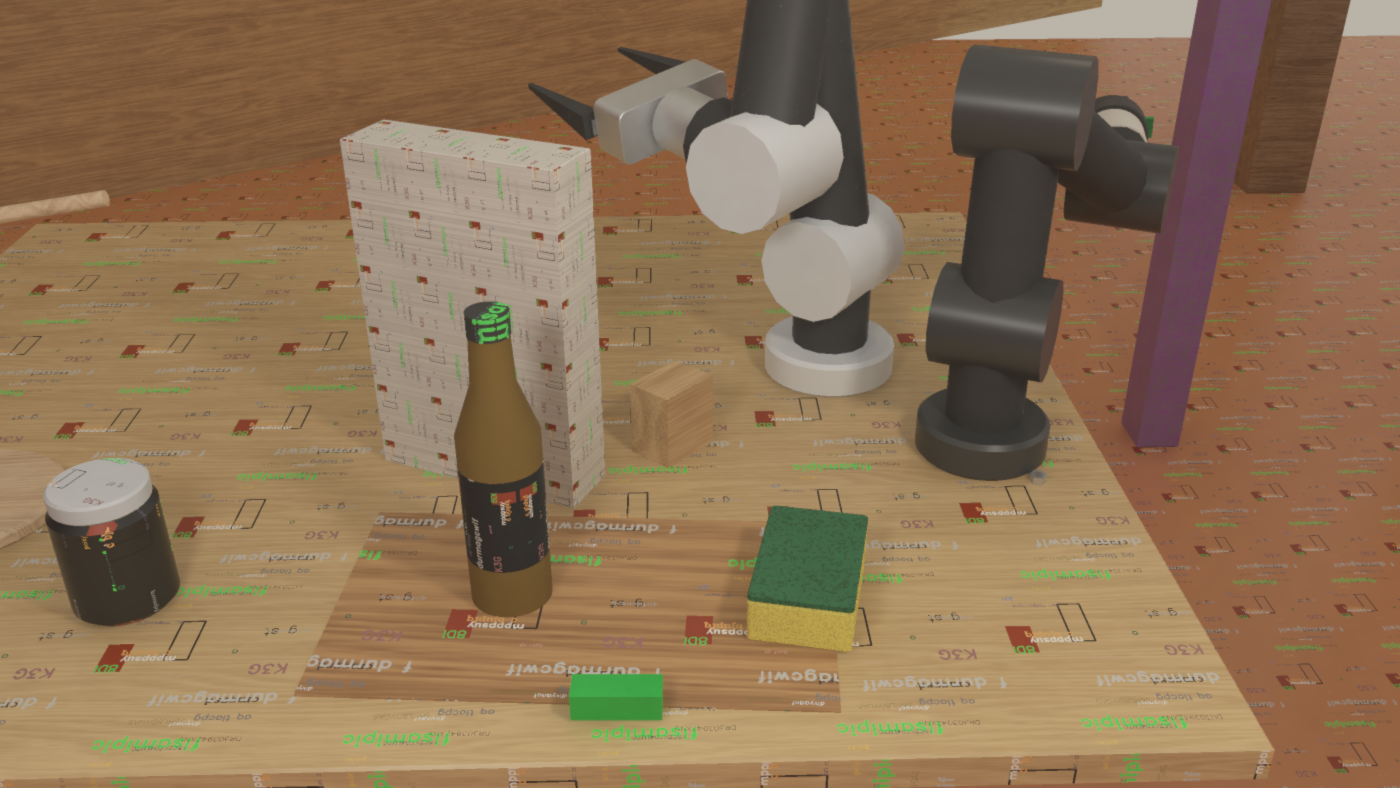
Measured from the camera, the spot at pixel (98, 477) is 0.900 m away.
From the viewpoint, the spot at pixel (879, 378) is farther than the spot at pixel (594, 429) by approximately 0.166 m.
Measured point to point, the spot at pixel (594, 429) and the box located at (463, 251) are 0.185 m apart.
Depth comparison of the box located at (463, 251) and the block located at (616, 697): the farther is the box.
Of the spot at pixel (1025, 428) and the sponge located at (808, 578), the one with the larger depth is the spot at pixel (1025, 428).
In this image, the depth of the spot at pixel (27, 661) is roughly 0.884 m.
